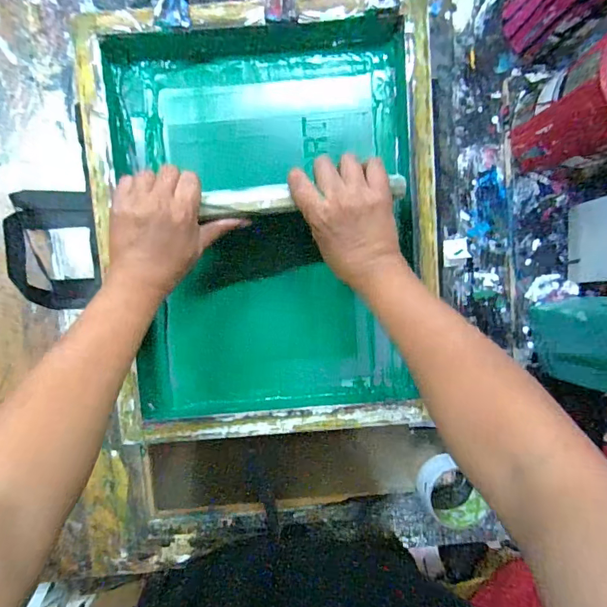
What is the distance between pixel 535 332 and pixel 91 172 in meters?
0.580

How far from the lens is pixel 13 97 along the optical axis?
51.5 cm

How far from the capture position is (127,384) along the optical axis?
0.487 metres

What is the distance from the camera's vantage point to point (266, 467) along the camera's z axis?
552 millimetres

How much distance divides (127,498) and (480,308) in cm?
53.9

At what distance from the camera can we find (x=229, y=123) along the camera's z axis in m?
0.528

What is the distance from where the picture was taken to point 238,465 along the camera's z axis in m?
0.553

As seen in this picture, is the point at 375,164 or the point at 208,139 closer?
the point at 375,164

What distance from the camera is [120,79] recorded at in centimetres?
49.3

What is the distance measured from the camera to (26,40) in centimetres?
51.8

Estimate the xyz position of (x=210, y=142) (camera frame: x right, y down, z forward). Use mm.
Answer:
(-117, -197, 528)

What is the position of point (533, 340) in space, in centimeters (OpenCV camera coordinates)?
(29.6, 5.1, 55.2)

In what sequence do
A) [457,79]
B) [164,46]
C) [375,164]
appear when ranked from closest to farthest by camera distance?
[375,164] → [164,46] → [457,79]

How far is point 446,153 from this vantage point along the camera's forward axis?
56.0cm

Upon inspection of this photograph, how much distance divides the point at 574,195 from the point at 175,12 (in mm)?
517

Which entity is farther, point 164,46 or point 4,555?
point 164,46

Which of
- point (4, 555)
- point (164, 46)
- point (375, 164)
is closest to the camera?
point (4, 555)

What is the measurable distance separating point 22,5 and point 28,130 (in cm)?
14.3

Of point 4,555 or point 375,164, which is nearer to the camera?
point 4,555

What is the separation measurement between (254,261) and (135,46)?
27.3 cm

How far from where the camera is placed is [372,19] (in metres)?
0.510

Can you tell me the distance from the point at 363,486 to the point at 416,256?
31.7 cm

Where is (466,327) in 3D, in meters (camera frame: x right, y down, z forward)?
(0.141, 0.023, 0.370)
